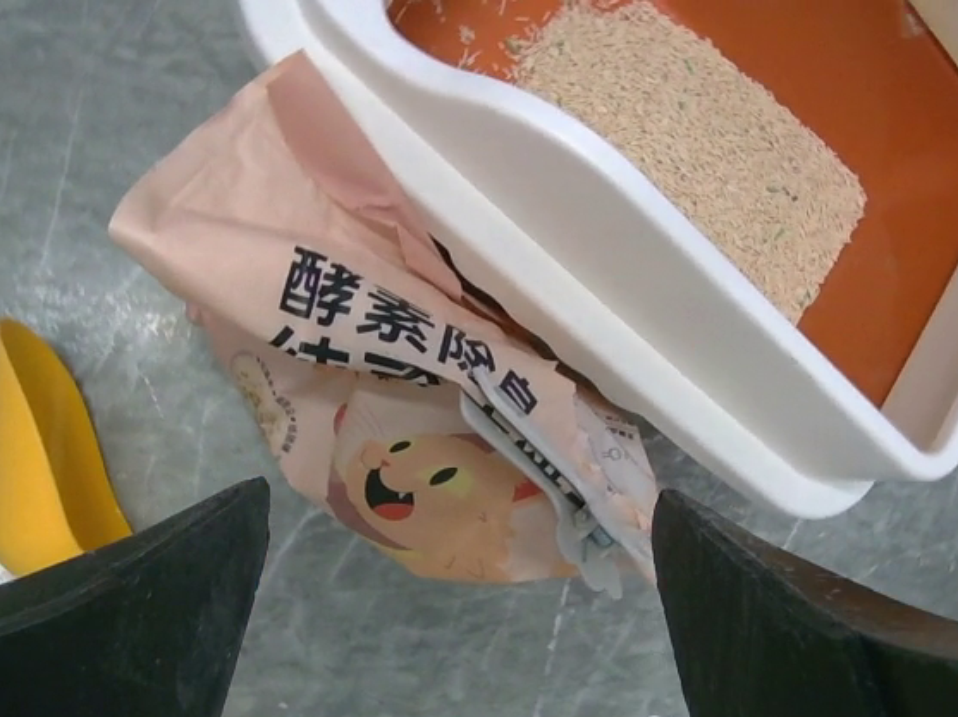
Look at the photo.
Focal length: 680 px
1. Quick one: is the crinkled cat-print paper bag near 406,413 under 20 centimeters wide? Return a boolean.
True
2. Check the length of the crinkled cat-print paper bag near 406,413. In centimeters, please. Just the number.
22.3
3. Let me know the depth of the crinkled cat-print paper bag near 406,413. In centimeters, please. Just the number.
25.0
